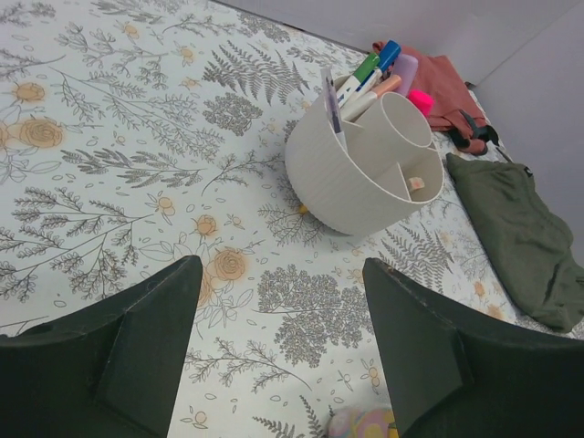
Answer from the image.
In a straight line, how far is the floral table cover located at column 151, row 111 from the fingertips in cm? 25.0 centimetres.
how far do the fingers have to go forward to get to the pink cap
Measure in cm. 22.7 centimetres.
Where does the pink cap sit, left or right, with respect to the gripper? Right.
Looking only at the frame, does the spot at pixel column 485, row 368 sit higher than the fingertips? No.
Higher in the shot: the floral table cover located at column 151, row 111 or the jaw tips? The floral table cover located at column 151, row 111.
